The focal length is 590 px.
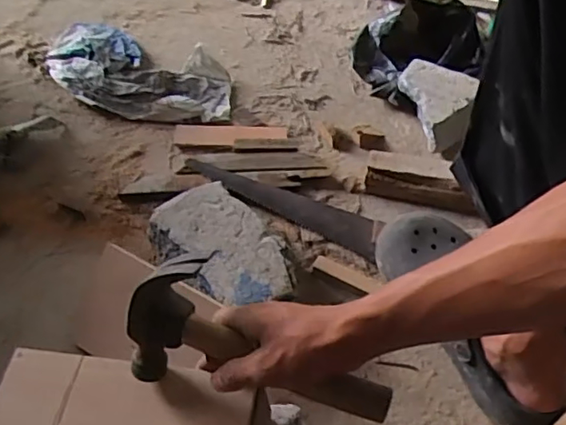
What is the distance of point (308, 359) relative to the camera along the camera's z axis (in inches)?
16.26

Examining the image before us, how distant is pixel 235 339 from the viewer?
449 millimetres

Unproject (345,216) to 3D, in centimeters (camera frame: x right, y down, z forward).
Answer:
(8.5, 0.6, 79.4)

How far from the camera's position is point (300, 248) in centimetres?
78.2

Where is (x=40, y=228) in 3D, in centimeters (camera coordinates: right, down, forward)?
(-34.2, 2.3, 82.6)

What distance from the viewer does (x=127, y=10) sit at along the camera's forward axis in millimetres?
1135

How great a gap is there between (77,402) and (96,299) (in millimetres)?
263

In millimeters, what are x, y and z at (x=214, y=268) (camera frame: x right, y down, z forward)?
(-80, 66, 687)

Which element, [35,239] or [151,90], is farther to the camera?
[151,90]

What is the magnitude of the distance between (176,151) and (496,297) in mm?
635

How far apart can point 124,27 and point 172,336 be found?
82.0cm

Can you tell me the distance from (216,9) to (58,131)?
387 mm

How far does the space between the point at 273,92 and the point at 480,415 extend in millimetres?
590

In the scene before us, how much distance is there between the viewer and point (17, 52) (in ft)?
3.477

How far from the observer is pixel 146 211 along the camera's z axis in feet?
2.738

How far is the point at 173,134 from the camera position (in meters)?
0.919

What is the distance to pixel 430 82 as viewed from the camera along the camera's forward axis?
34.23 inches

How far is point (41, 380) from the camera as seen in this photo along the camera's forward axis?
51.2cm

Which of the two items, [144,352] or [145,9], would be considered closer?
[144,352]

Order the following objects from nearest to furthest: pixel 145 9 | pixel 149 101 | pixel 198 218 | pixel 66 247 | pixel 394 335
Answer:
1. pixel 394 335
2. pixel 198 218
3. pixel 66 247
4. pixel 149 101
5. pixel 145 9

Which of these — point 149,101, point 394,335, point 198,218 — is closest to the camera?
point 394,335

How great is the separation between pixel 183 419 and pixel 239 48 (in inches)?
28.49
